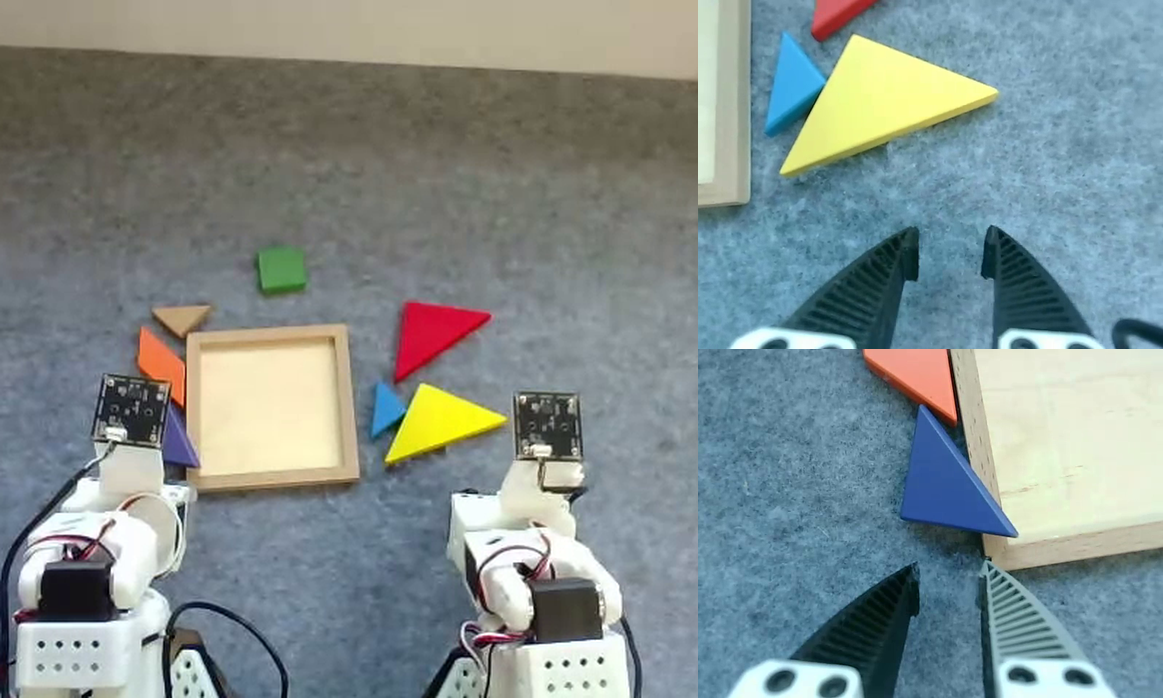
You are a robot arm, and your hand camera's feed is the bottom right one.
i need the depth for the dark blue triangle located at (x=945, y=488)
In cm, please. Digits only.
12.2
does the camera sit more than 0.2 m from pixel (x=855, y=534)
No
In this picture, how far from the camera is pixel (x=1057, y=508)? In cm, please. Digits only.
13.1
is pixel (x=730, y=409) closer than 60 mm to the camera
No
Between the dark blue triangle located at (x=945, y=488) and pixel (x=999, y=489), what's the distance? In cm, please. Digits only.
2.6
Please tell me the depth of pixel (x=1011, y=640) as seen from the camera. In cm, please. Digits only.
8.5
